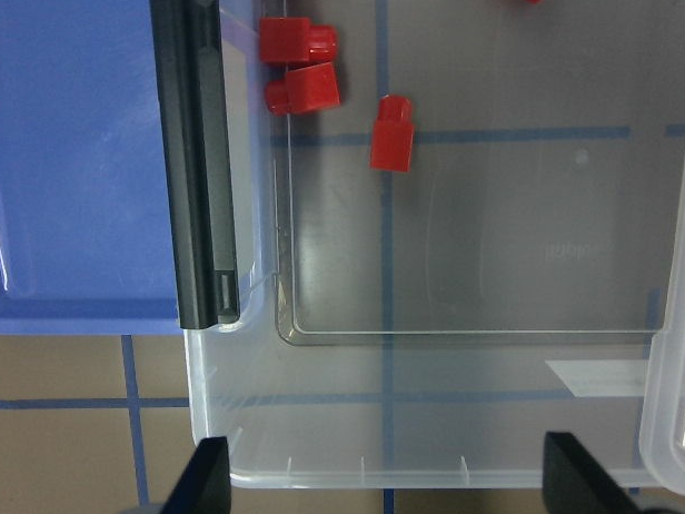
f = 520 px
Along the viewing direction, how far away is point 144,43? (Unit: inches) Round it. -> Its depth is about 17 in.
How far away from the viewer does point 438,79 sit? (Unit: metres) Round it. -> It's 0.42 m away.
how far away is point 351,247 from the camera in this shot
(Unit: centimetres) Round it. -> About 45 cm from the camera.
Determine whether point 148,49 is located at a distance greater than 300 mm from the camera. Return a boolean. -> True
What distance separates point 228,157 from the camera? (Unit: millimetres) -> Roughly 276 mm from the viewpoint.
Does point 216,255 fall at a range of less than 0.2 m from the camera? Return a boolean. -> False
